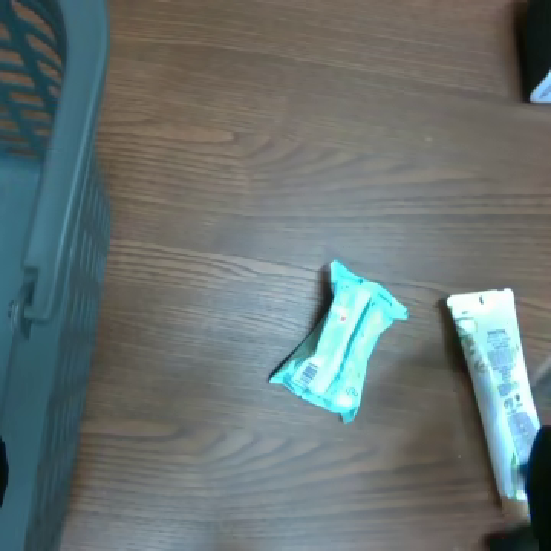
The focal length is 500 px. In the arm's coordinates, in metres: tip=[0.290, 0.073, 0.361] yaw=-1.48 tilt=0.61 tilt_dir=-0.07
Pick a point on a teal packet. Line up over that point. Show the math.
Teal packet: at (339, 340)
Spot straight below the gripper: (211, 371)
Gap right in the image ≈ 0.112 m
Gap up in the image ≈ 0.030 m
Image right, in the arm's axes = (cos(yaw), sin(yaw)) = (cos(-1.48), sin(-1.48)) = (0.091, -0.996)
Image up, in the arm's axes = (-sin(yaw), cos(yaw)) = (0.996, 0.091)
Move = gap right * image right + gap up * image up = 0.112 * (0.091, -0.996) + 0.030 * (0.996, 0.091) = (0.040, -0.109) m
Goal = tip + move = (0.290, 0.073) + (0.040, -0.109) = (0.330, -0.036) m
Length of the move = sqrt(0.040^2 + (-0.109)^2) = 0.116 m
Lined up already (within 0.02 m)? 0.116 >= 0.02, so no
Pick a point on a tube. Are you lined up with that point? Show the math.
Tube: at (495, 381)
Spot straight below the gripper: (211, 371)
Gap right in the image ≈ 0.260 m
Gap up in the image ≈ -0.006 m
Image right, in the arm's axes = (cos(yaw), sin(yaw)) = (cos(-1.48), sin(-1.48)) = (0.091, -0.996)
Image up, in the arm's axes = (-sin(yaw), cos(yaw)) = (0.996, 0.091)
Move = gap right * image right + gap up * image up = 0.260 * (0.091, -0.996) + (-0.006) * (0.996, 0.091) = (0.018, -0.260) m
Goal = tip + move = (0.290, 0.073) + (0.018, -0.260) = (0.308, -0.187) m
Length of the move = sqrt(0.018^2 + (-0.260)^2) = 0.261 m
Lined up (within 0.02 m)? 0.261 >= 0.02, so no
